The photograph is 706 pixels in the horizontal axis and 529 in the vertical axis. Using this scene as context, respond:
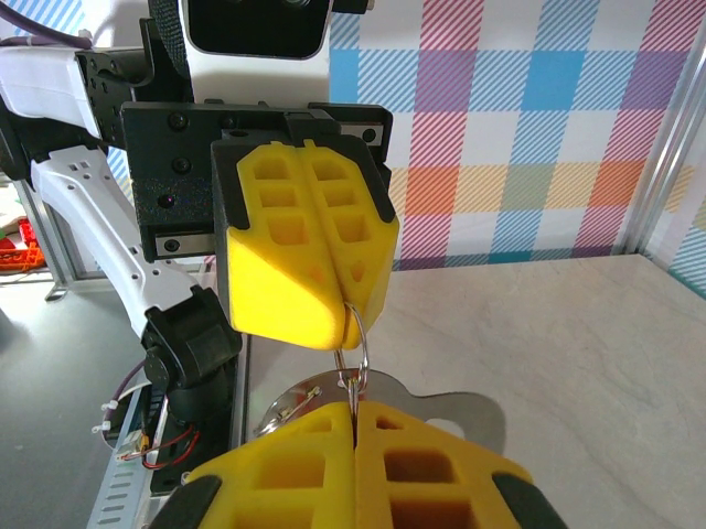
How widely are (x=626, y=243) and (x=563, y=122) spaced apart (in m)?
0.307

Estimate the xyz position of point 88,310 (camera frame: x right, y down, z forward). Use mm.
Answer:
(-383, 65, 636)

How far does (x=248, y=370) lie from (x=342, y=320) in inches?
18.45

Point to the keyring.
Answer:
(356,351)

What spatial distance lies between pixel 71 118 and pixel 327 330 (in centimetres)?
32.5

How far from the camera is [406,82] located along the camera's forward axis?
634 mm

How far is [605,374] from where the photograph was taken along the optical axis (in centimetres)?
54.2

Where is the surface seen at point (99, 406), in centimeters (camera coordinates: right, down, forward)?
(-28.3, 16.0, 49.0)

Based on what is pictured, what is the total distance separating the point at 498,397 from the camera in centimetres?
50.9

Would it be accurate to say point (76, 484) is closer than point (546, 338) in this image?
Yes

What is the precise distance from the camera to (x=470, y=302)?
0.667m

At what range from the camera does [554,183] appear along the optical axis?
2.511 feet

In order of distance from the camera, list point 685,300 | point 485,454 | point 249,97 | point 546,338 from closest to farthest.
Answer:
1. point 485,454
2. point 249,97
3. point 546,338
4. point 685,300

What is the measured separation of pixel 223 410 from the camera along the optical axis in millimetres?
466

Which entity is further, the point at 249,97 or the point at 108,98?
the point at 108,98

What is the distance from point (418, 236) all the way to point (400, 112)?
0.223 meters

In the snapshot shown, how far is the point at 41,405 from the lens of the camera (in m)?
0.489

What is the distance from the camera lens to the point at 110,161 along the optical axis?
634 mm
